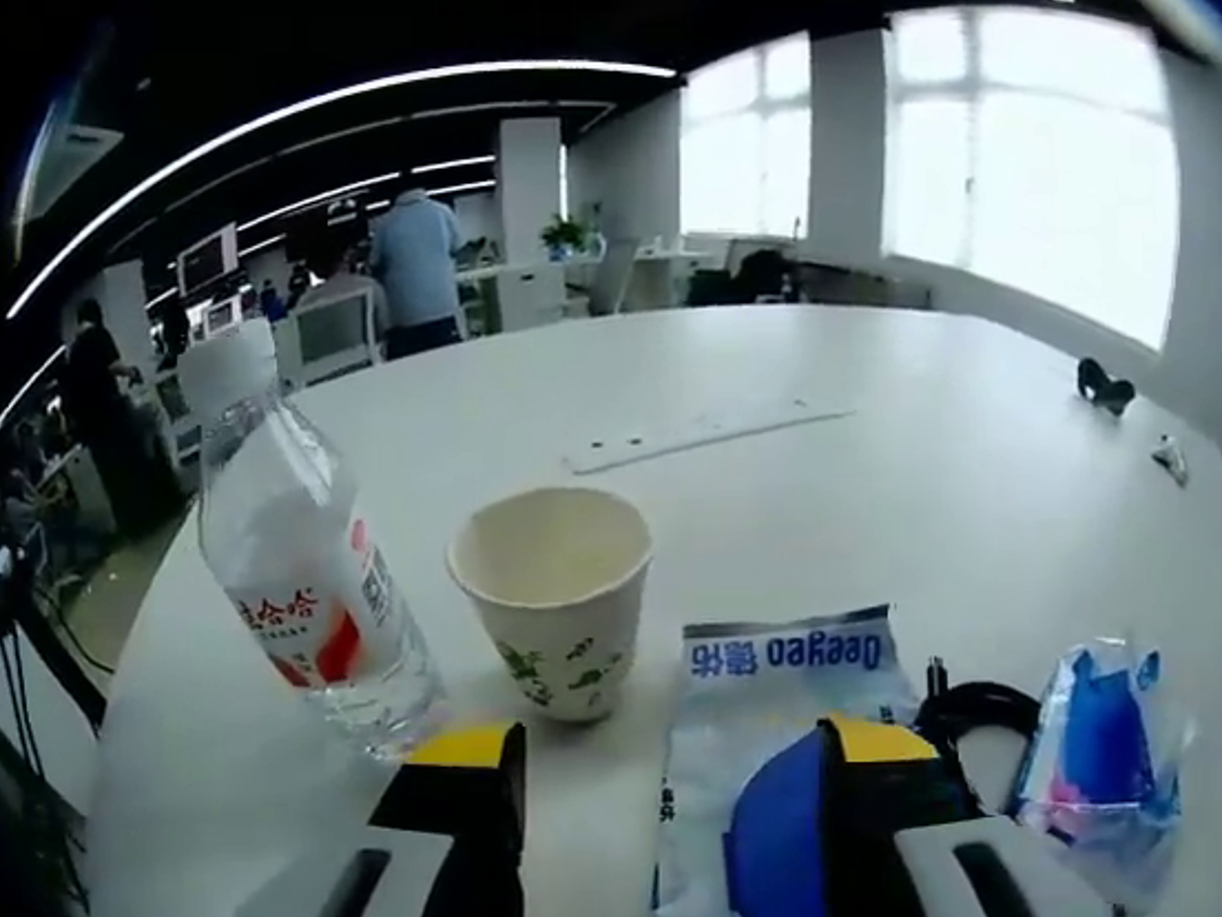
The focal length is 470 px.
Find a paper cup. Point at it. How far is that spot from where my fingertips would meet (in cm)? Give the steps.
Where the fingertips would meet: at (648, 708), depth ≈ 12.4 cm
Paper cup: at (550, 563), depth ≈ 19.2 cm
Forward = object depth − fingertip depth = 19.2 − 12.4 = 6.8 cm
Right of the fingertips ≈ -4.2 cm
Down from the fingertips ≈ -3.6 cm
Straight-line distance = √(forward² + right² + down²) = √(6.8² + (-4.2)² + (-3.6)²) = 8.8 cm
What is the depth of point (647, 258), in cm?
277.5
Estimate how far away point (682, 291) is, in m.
2.767
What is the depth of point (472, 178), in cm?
442.8
